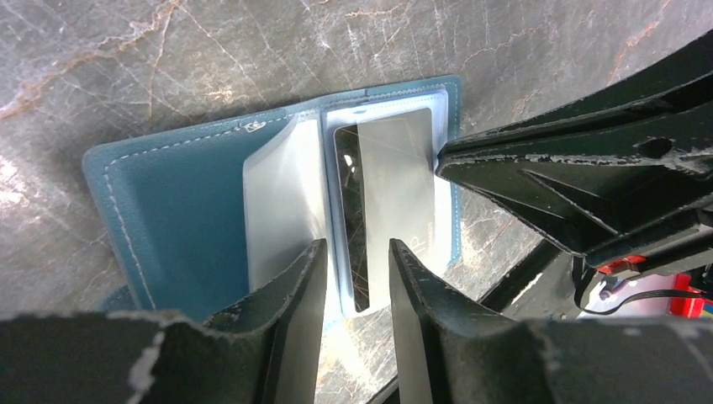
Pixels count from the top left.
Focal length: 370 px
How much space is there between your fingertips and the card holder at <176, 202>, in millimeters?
69 mm
